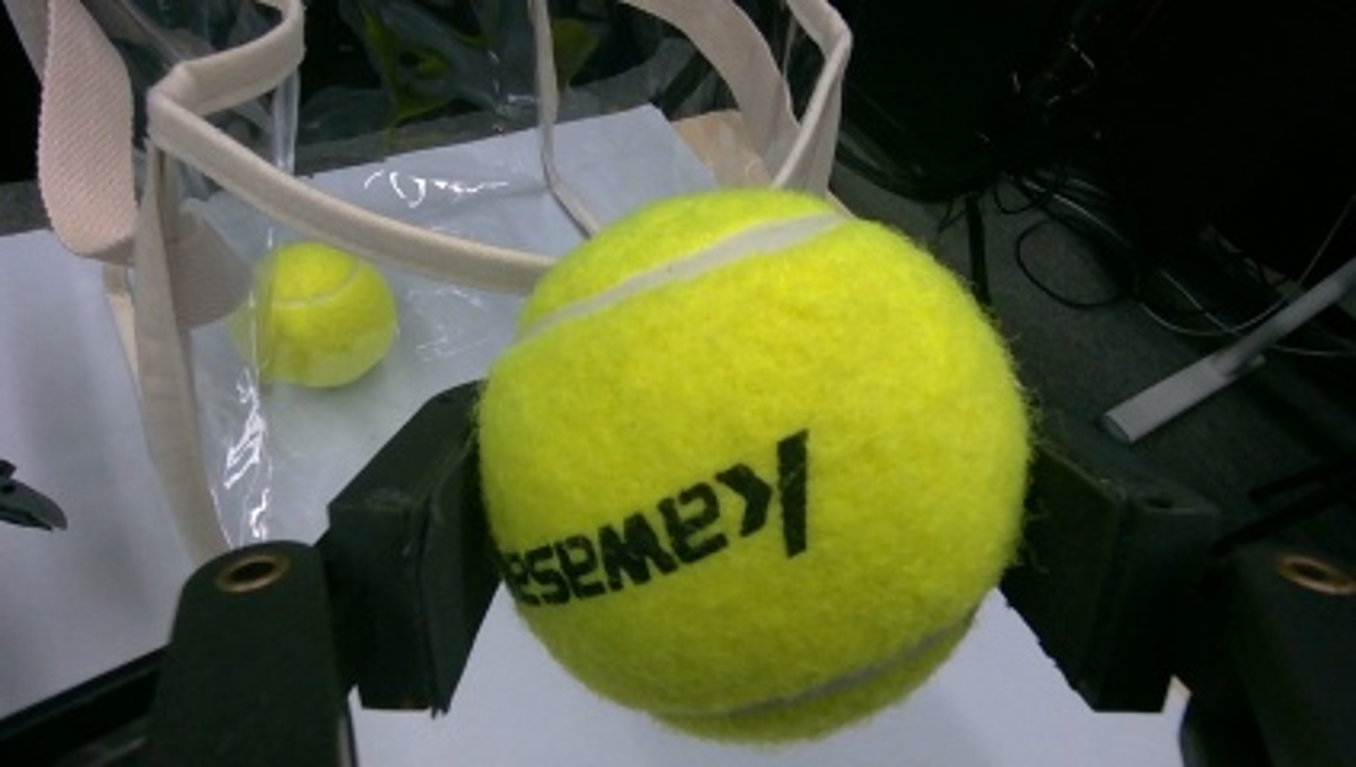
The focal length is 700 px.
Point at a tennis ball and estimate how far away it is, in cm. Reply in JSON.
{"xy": [756, 449], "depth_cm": 6.4}
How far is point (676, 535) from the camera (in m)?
0.07
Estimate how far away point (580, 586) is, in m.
0.07
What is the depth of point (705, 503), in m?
0.07
